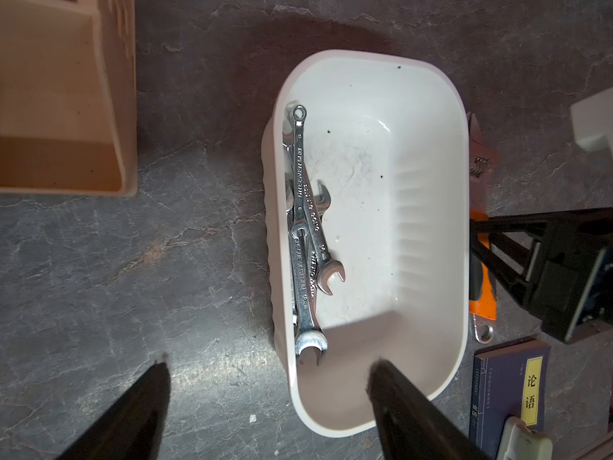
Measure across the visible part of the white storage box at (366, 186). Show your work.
Actual size ≈ 24.5 cm
Edges: (364, 52), (370, 428)
Size in pixels = √((370 - 364)² + (428 - 52)²) = 376 px
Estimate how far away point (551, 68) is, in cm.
33.8
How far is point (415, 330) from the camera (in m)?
0.25
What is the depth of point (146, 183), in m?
0.19
